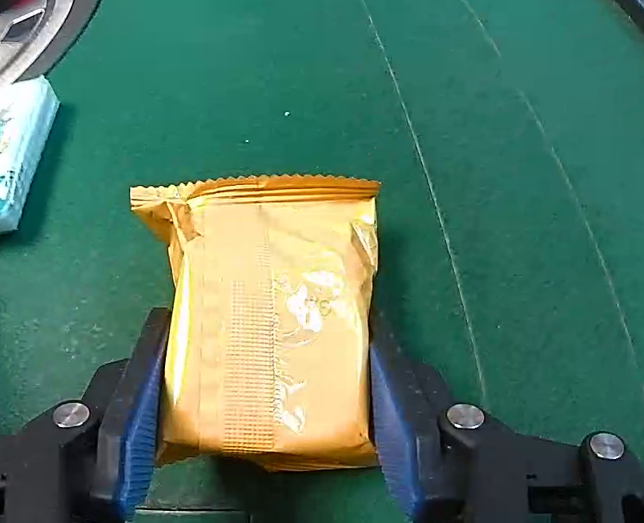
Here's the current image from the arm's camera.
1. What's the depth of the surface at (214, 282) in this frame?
Approximately 11.4 cm.
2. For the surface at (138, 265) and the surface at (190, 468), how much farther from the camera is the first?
Approximately 3.3 cm.
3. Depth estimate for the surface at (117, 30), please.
Approximately 23.2 cm.
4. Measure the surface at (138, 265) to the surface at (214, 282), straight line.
Approximately 6.1 cm.
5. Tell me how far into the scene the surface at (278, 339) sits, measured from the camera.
Approximately 10.8 cm.
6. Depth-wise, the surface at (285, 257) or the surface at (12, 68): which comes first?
The surface at (285, 257).
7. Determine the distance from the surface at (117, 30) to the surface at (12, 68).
Approximately 7.1 cm.
